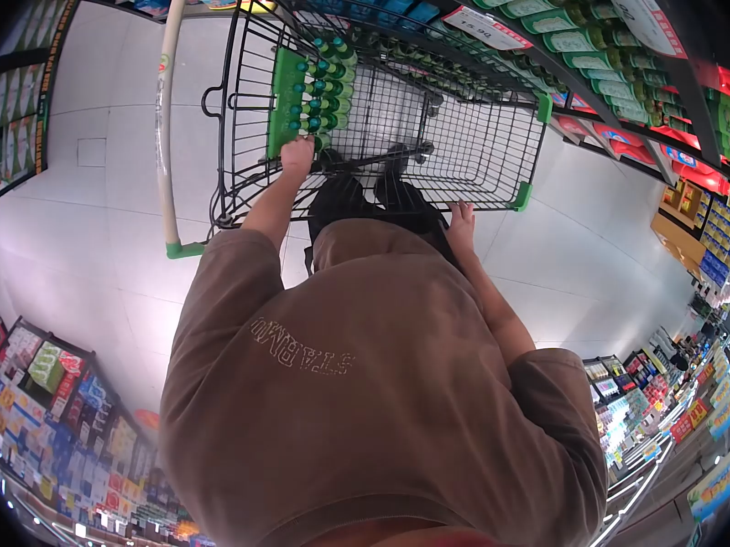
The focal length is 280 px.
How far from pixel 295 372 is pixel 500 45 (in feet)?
1.941

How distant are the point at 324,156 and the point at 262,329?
2.168ft

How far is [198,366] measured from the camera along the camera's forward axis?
186 millimetres

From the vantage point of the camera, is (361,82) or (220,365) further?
(361,82)

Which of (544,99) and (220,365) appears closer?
(220,365)

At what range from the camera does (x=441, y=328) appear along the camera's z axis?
346mm

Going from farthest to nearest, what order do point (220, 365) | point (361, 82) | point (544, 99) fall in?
point (361, 82)
point (544, 99)
point (220, 365)

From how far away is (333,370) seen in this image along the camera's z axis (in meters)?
0.235

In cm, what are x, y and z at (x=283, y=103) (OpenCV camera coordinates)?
(-18.4, -38.2, 52.8)

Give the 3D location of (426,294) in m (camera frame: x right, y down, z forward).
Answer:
(0.086, 0.029, 0.388)

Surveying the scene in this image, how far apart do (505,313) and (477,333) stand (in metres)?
0.115

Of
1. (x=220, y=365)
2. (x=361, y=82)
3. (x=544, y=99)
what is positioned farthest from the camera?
(x=361, y=82)

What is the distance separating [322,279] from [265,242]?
9.2cm

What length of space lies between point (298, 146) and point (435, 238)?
0.352 metres

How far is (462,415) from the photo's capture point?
0.224m

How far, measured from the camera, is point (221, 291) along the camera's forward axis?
0.259 metres

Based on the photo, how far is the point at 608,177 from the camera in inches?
51.19

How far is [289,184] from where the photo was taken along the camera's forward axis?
1.583 ft

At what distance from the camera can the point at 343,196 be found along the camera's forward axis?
1160 mm

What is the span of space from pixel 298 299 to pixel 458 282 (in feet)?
0.866

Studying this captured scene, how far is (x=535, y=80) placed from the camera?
48.5 centimetres

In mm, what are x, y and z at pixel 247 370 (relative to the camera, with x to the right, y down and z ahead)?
(-93, 77, 201)
